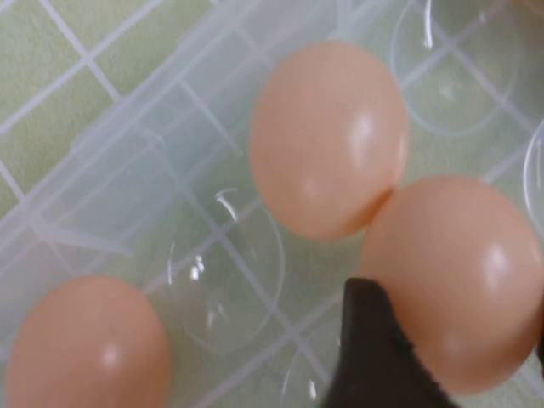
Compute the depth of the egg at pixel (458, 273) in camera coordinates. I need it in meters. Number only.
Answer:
0.112
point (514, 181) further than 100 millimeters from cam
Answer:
yep
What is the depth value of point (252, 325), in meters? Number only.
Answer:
0.177
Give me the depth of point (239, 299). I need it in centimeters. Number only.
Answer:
17.9
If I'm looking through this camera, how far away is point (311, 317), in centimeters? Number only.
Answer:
17.4
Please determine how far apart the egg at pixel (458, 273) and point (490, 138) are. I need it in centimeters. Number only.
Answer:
7.4
